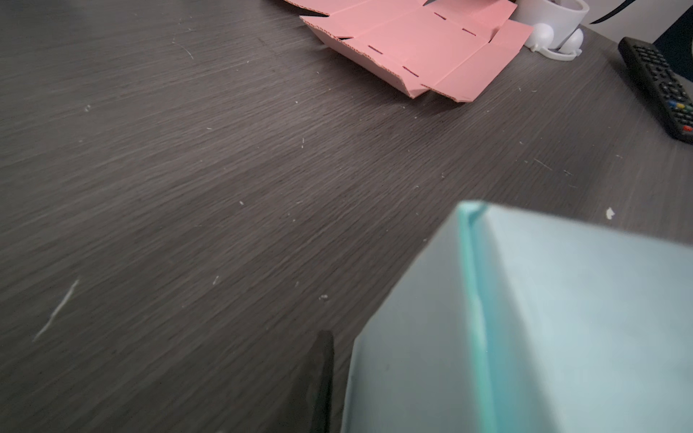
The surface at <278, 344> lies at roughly 11.0 cm from the camera.
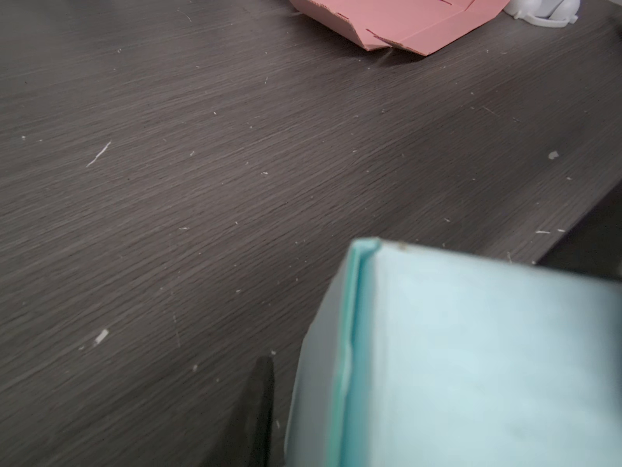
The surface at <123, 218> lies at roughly 14.8 cm from the camera.
